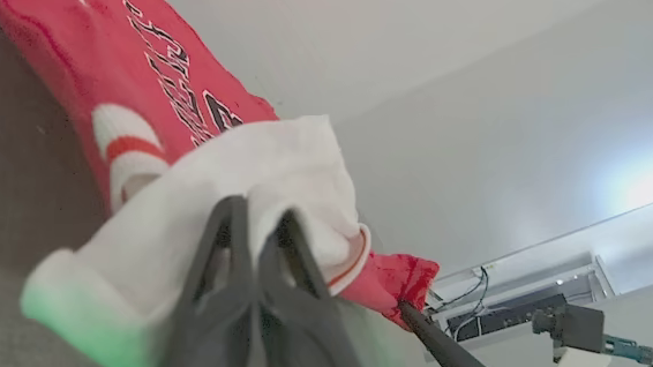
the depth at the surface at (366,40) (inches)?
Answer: 28.1 inches
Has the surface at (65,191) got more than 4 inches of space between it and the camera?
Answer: Yes
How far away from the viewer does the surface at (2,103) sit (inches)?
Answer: 7.6 inches
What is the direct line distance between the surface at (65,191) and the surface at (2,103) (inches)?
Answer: 1.5 inches
